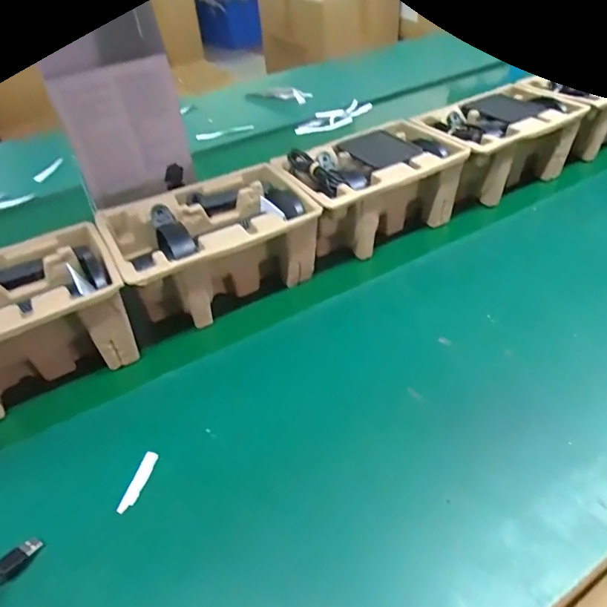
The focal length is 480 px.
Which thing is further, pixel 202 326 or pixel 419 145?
pixel 419 145

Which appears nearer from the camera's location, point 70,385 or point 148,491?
point 148,491

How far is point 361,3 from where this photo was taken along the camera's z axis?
170.6 cm

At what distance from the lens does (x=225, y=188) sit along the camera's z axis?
0.584 meters

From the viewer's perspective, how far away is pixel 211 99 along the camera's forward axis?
109.1cm

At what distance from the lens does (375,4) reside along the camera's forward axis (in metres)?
1.726

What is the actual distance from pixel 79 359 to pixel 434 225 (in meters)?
0.483

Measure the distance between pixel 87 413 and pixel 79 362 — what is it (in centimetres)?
8.2

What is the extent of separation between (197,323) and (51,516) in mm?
233

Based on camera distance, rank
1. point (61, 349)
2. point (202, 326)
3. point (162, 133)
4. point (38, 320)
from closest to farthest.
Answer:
1. point (38, 320)
2. point (61, 349)
3. point (202, 326)
4. point (162, 133)

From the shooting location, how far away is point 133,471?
0.413 m

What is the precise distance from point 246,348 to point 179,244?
13.9cm

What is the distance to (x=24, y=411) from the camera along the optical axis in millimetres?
486

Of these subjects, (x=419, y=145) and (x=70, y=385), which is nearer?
(x=70, y=385)

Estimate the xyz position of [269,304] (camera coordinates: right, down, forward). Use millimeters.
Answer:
(-41, 1, 586)

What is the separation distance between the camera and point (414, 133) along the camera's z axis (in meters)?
0.668

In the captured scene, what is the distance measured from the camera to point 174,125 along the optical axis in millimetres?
646

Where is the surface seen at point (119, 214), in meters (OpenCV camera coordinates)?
(-0.206, -0.100, 0.535)

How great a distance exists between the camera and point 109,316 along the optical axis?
0.461m

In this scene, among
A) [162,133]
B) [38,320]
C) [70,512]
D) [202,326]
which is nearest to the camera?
[70,512]

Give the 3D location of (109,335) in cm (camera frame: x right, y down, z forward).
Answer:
(-19.3, 3.1, 47.6)

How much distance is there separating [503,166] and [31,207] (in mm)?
759

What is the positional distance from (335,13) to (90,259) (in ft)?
5.164
